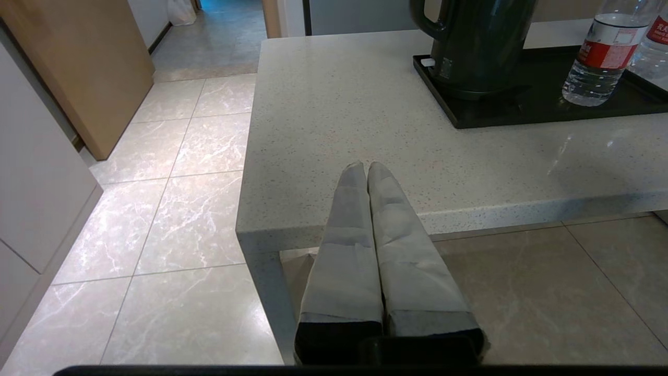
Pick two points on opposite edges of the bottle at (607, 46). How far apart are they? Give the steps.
True size ≈ 6.5 cm
Edge pixels: (587, 35), (629, 59)
Apparent size = sqrt((629 - 587)^2 + (59 - 35)^2) = 48 px
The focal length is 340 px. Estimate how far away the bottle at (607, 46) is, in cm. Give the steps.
Depth = focal length * true size / apparent size = 340 * 6.5 / 48 = 46.0 cm
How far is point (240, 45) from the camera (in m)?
3.138
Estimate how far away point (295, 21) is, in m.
1.833
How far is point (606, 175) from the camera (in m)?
0.411
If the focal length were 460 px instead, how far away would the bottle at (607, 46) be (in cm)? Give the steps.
Depth = focal length * true size / apparent size = 460 * 6.5 / 48 = 62.3 cm
